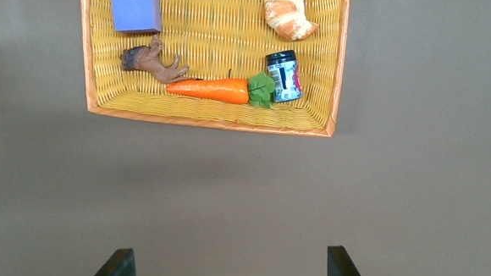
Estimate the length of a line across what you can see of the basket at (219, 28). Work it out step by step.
True size ≈ 39.1 cm
Opposite edges: (82, 18), (346, 38)
Size in the image = sqrt((346 - 82)^2 + (38 - 18)^2) = 265 px
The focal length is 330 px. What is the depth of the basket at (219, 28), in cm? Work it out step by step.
Distance = focal length * true size / size in the image = 330 * 39.1 / 265 = 48.7 cm
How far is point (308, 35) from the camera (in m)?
0.523
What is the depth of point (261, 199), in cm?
60.2
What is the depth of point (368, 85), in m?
0.563
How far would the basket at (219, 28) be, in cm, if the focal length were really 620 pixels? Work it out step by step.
Distance = focal length * true size / size in the image = 620 * 39.1 / 265 = 91.5 cm
